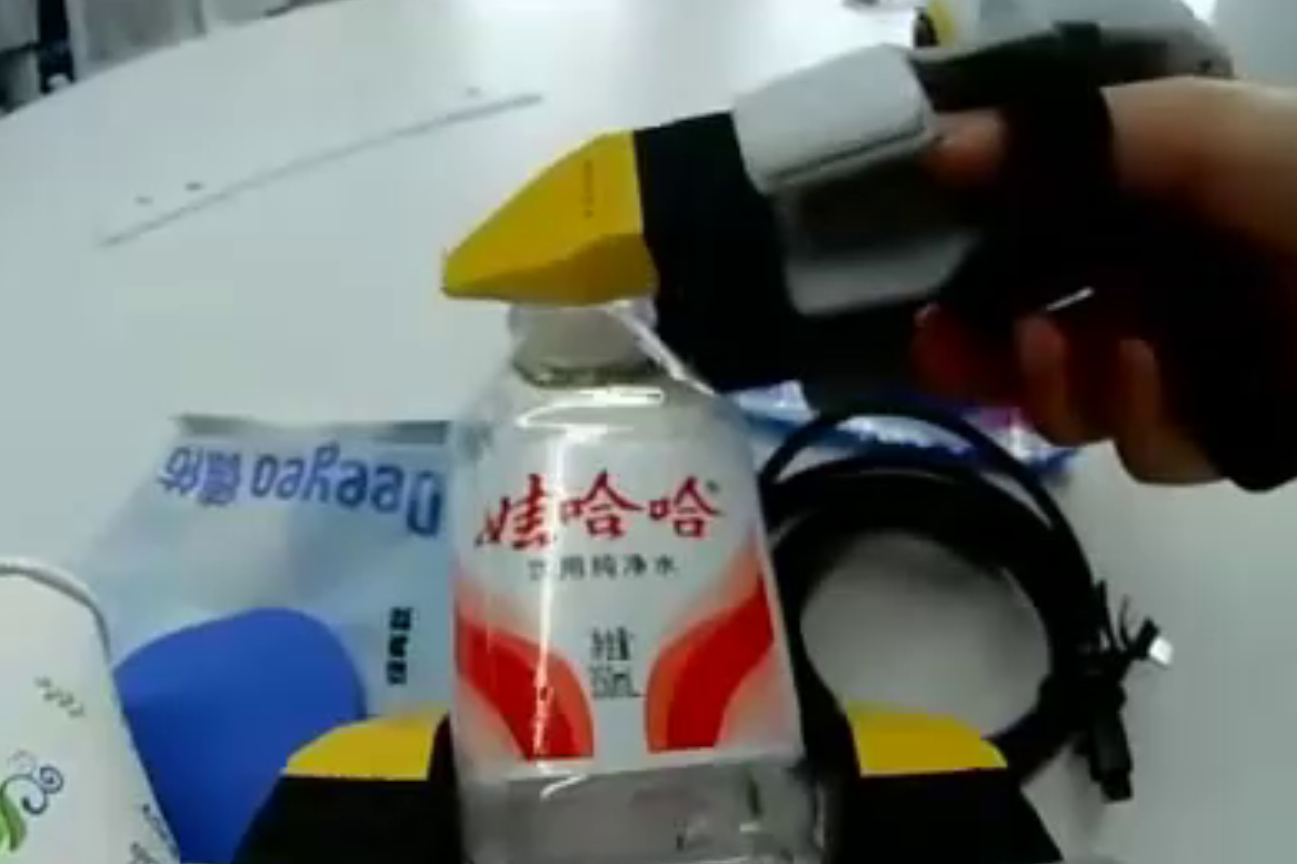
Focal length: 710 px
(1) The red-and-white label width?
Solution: Around 48 mm
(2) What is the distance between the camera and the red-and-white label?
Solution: Around 96 mm
